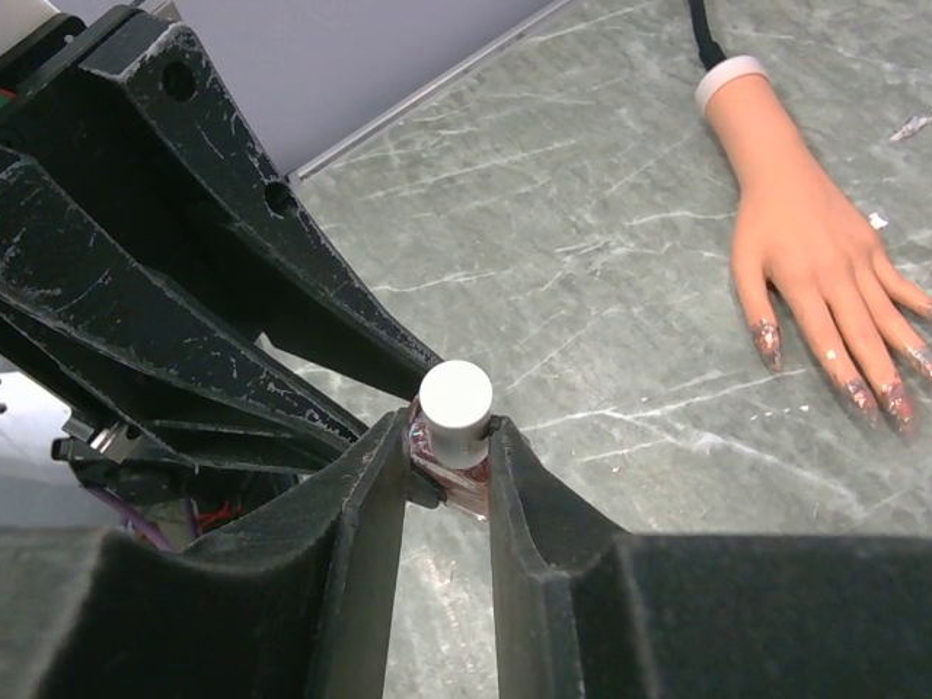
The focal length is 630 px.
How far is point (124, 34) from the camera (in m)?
0.12
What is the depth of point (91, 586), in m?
0.04
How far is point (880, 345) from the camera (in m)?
0.36
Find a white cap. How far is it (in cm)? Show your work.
Location: (456, 386)
Edge pixels: (423, 415), (490, 415)
Apparent size = 490 - 423 = 67 px
Physical size ≈ 1.4 cm
Distance = focal length · physical size / apparent size = 630 · 1.4 / 67 = 13.2 cm
